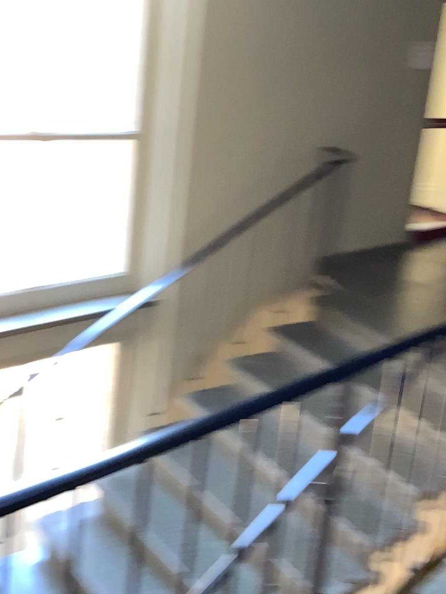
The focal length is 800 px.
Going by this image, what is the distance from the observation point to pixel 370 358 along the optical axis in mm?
4729

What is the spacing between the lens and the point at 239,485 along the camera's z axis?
14.3 ft

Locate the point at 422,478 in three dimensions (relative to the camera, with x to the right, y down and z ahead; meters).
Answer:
(0.95, 0.86, 3.85)

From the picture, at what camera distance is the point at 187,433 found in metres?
4.73

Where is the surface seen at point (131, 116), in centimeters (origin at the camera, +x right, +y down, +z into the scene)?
(-53, -104, 451)

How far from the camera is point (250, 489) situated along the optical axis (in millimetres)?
4320

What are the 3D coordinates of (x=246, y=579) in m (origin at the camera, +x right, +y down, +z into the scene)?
(0.10, 1.19, 3.51)

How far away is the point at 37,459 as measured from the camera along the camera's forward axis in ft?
15.7

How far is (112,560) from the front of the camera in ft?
13.8

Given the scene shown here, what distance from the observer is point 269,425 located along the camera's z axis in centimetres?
460

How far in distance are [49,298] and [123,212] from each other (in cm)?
67

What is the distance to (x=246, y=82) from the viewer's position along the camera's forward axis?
469cm

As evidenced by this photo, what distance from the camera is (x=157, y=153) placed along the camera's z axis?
4698 millimetres
